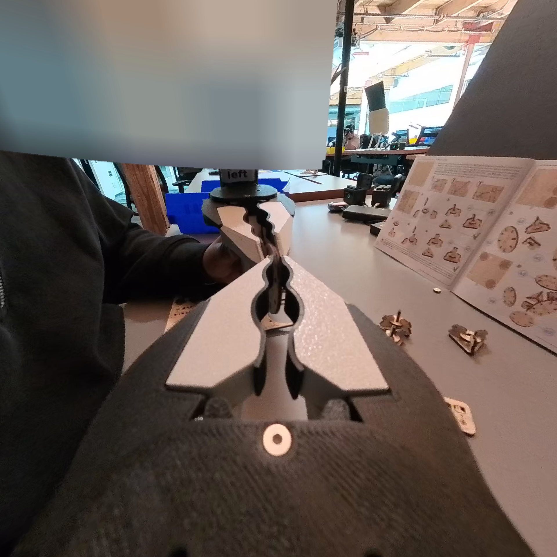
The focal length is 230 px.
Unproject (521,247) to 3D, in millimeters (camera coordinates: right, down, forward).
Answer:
(266, -34, 256)

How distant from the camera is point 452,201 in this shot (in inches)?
13.16

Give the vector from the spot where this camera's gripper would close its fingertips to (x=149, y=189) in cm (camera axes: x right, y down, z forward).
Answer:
(-97.0, -65.6, 160.5)

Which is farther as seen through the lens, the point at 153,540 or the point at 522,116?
the point at 522,116

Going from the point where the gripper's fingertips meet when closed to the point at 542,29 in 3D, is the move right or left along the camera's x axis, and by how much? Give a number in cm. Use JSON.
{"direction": "right", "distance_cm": 33.6}

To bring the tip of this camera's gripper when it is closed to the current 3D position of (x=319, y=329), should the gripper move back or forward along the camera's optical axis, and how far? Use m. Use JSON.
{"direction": "back", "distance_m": 0.070}

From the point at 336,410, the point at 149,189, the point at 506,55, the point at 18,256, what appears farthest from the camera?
the point at 149,189

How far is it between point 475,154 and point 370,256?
0.203 meters

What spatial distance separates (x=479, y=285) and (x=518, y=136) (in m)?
0.195

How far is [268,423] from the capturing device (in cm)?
5.3

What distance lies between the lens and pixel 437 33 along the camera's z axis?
193.18 inches

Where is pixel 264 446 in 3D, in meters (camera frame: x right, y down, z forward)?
(-0.003, 0.035, 0.049)

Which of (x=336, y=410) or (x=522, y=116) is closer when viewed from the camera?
(x=336, y=410)

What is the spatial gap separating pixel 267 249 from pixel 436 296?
27.0 cm

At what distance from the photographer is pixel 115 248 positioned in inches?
14.01

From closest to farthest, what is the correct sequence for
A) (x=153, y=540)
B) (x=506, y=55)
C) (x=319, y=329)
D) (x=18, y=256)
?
(x=153, y=540)
(x=319, y=329)
(x=18, y=256)
(x=506, y=55)

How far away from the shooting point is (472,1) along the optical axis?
14.167 feet

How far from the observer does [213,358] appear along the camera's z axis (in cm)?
7.2

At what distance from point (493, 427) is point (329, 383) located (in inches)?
7.75

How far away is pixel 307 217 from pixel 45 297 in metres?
0.596

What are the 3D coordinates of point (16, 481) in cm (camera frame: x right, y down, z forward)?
(-14.8, 11.5, 13.2)

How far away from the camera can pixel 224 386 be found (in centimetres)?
6.5

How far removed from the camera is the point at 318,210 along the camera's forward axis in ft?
2.448

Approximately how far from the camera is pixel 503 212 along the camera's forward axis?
0.278 m

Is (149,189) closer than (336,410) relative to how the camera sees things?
No

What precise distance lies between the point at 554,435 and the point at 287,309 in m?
0.222

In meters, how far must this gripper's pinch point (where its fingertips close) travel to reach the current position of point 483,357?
0.231
